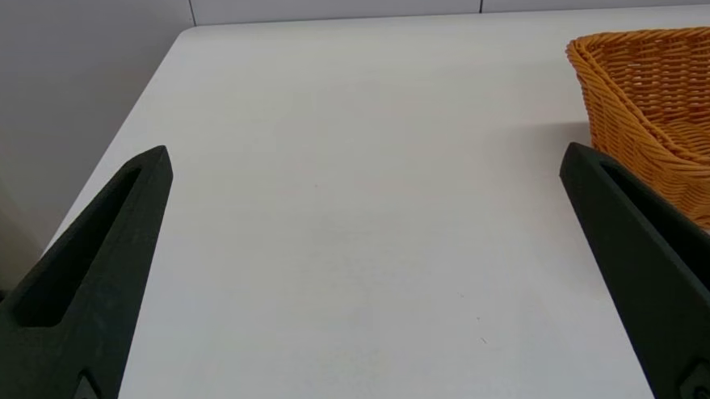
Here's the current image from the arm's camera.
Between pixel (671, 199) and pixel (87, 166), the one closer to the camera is pixel (671, 199).
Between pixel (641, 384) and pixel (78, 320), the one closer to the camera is pixel (78, 320).
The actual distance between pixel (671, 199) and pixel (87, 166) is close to 82 centimeters.
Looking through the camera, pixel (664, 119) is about 48 centimeters away.
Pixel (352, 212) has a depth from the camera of 42 centimeters.
